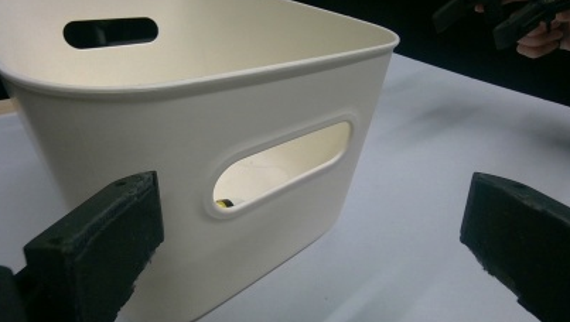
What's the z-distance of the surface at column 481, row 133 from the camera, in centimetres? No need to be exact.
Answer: 42 centimetres
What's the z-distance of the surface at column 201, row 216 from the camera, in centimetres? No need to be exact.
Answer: 13 centimetres
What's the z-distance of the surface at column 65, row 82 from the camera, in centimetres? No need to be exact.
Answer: 28 centimetres
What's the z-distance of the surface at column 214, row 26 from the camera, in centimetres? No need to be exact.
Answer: 31 centimetres
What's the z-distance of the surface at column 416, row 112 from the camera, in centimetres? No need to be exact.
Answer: 46 centimetres
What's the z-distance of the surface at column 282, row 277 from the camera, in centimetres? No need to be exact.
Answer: 21 centimetres
